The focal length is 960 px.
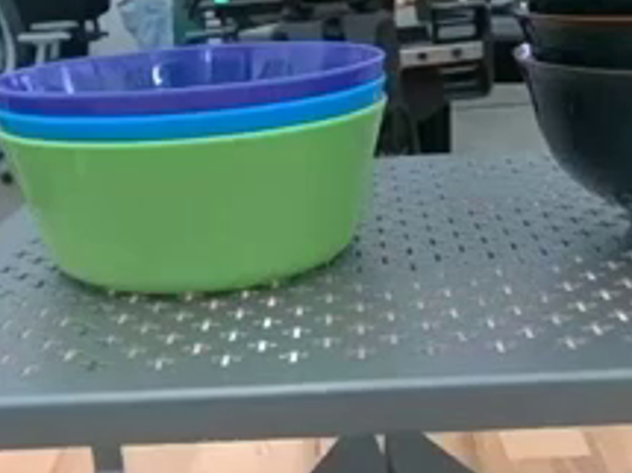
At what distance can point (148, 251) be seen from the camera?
25.4cm

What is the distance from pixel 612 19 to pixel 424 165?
0.16 m

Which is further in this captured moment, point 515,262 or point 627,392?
point 515,262

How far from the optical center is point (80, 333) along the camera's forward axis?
244 mm

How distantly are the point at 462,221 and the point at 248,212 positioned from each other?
0.10 m

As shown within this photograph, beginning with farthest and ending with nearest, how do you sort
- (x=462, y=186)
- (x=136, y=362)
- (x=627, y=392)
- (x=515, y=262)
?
(x=462, y=186) > (x=515, y=262) > (x=136, y=362) > (x=627, y=392)

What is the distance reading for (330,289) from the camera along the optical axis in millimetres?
264

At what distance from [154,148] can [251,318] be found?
5.0 centimetres

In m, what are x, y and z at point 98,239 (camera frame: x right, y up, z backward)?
(-0.058, -0.001, -0.254)

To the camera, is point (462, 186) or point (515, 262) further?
point (462, 186)

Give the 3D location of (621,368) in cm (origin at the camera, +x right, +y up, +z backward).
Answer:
(6.6, -2.9, -20.5)

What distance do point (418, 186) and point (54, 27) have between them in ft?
15.46

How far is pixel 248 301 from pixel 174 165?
0.143 feet

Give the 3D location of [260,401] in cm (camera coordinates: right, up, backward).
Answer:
(-1.2, -3.6, -20.5)

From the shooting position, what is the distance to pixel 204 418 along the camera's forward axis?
0.21 meters

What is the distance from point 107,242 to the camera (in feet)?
0.83

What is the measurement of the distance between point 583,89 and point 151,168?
115 millimetres

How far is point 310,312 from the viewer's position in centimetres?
24.8

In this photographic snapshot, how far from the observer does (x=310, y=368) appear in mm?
215

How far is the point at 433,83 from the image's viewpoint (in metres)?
0.60

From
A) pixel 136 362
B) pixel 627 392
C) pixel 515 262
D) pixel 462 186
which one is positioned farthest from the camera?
pixel 462 186

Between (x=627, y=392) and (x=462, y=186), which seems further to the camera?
(x=462, y=186)

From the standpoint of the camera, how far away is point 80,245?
0.846 feet
